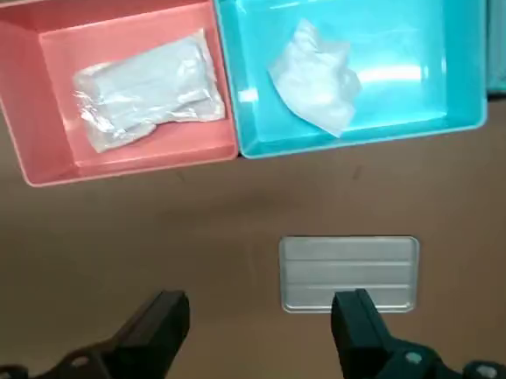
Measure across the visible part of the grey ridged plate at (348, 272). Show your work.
Physical size ≈ 24.1 cm
Edges: (279, 274), (418, 274)
Apparent size = 418 − 279 = 139 px
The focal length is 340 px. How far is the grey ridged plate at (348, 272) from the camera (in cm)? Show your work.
Depth = focal length × physical size ÷ apparent size = 340 × 24.1 ÷ 139 = 58.9 cm
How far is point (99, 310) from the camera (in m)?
0.646
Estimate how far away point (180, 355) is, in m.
0.661
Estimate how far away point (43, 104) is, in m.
0.517
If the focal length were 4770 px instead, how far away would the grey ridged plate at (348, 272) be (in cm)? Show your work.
Depth = focal length × physical size ÷ apparent size = 4770 × 24.1 ÷ 139 = 827.0 cm
